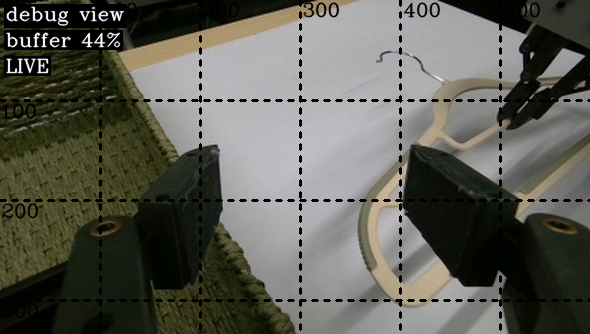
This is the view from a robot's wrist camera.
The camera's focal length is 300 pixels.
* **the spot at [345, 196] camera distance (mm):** 284
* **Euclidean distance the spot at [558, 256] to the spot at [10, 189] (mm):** 371
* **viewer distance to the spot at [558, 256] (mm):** 57
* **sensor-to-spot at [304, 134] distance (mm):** 339
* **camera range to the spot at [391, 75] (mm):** 422
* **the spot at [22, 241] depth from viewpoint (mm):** 237
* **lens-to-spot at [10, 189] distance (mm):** 269
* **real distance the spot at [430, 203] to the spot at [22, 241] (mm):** 298
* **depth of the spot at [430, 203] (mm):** 90
